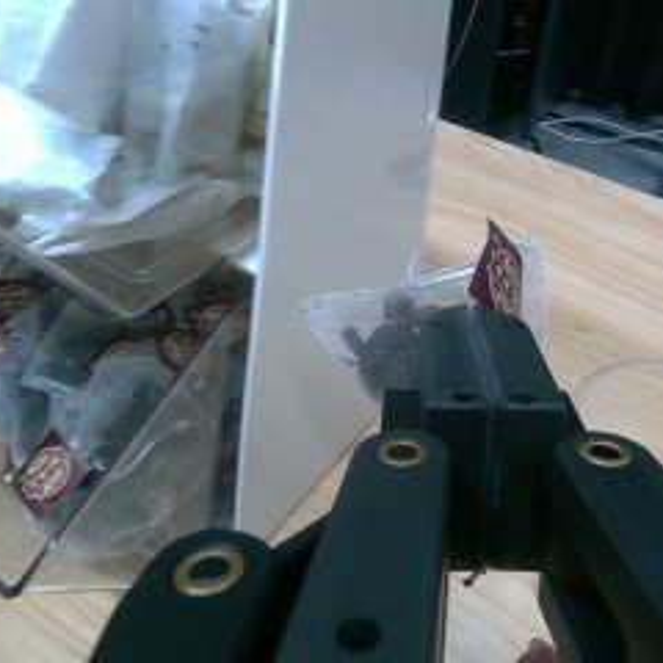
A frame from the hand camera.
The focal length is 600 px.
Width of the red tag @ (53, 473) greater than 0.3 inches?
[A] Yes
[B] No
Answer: A
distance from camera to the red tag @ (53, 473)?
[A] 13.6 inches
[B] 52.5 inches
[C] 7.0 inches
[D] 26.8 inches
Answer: C
